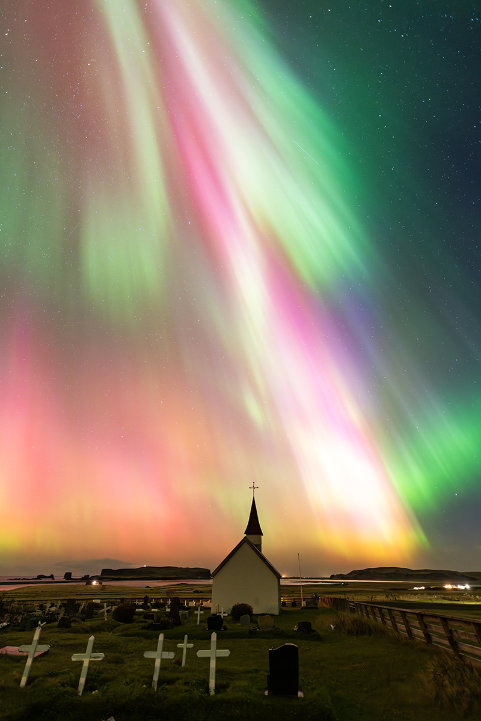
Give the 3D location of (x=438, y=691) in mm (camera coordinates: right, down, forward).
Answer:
(4939, 8251, 10258)

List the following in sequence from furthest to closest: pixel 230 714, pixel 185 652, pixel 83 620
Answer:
pixel 83 620
pixel 185 652
pixel 230 714

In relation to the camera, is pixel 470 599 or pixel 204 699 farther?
pixel 470 599

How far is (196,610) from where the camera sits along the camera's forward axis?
41.5 m

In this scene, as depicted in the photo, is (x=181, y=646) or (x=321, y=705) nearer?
(x=321, y=705)

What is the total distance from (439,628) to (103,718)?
1097 centimetres

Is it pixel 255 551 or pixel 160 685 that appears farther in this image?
pixel 255 551

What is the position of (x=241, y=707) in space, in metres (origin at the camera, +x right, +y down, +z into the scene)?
(0.02, 8.49, 10.06)

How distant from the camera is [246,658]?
56.3 feet

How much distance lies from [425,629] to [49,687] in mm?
12299

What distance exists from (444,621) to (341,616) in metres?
14.0

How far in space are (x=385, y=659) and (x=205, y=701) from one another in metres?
7.36

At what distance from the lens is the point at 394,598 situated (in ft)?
212

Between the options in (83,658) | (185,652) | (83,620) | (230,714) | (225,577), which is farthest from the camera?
(225,577)

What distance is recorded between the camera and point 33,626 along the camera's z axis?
26094mm

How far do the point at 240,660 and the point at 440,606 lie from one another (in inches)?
1587

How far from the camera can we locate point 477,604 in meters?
51.4

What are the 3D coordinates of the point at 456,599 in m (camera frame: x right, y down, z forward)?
(33.54, 37.17, 63.84)

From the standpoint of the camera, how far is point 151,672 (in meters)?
13.5

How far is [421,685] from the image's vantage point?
436 inches

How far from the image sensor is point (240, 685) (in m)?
11.7

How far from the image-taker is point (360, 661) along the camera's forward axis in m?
14.8

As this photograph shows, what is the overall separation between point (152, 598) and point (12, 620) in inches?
1807
